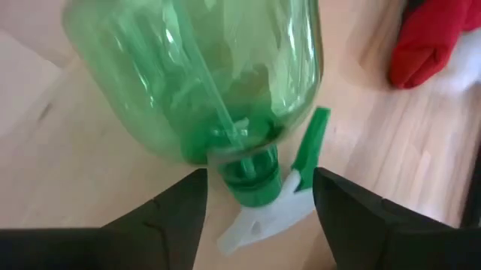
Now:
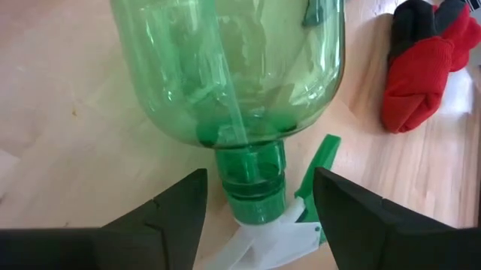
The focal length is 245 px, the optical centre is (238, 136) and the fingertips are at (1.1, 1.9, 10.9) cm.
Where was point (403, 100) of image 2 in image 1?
[412, 54]
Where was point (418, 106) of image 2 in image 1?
[426, 60]
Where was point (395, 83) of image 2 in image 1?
[406, 37]
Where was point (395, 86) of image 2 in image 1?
[406, 40]
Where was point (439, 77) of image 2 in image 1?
[450, 29]
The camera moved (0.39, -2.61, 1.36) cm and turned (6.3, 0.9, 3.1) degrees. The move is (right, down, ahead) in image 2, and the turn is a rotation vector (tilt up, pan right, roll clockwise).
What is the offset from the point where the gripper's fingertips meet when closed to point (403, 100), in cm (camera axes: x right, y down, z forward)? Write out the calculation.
Same point in image 1: (412, 54)
Lens distortion: small
With the camera's turn undone = (412, 54) rotated by (-6.3, -0.9, -3.1) degrees = (397, 75)
Shift in y = 75 − 100 = -25 px
Pixels from centre = 75 − 136 = -61 px
Depth = (focal length × move down − pixels from centre × move ahead) / shift = (245 × (-2.61) − (-61) × 1.36) / (-25) = (-639.45 − (-82.96)) / (-25) = -556.49 / (-25) = 22.3 cm
Right of the camera ≈ 15.3 cm
Down from the camera ≈ -3.3 cm
From the fingertips = (right, down, depth) − fingertips = (15.3, -3.3, 22.3) − (1.1, 1.9, 10.9) = (14.2, -5.2, 11.4) cm
Is that point where the fingertips would close? no
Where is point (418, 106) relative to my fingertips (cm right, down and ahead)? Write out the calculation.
Same point in image 1: (426, 60)
Lens distortion: small
With the camera's turn undone = (426, 60) rotated by (-6.3, -0.9, -3.1) degrees = (411, 80)
Shift in y = 80 − 106 = -26 px
Pixels from centre = 80 − 136 = -56 px
Depth = (focal length × move down − pixels from centre × move ahead) / shift = (245 × (-2.61) − (-56) × 1.36) / (-26) = (-639.45 − (-76.16)) / (-26) = -563.29 / (-26) = 21.7 cm
Right of the camera ≈ 16.2 cm
Down from the camera ≈ -2.7 cm
From the fingertips = (right, down, depth) − fingertips = (16.2, -2.7, 21.7) − (1.1, 1.9, 10.9) = (15.1, -4.6, 10.8) cm
Is that point where the fingertips would close? no
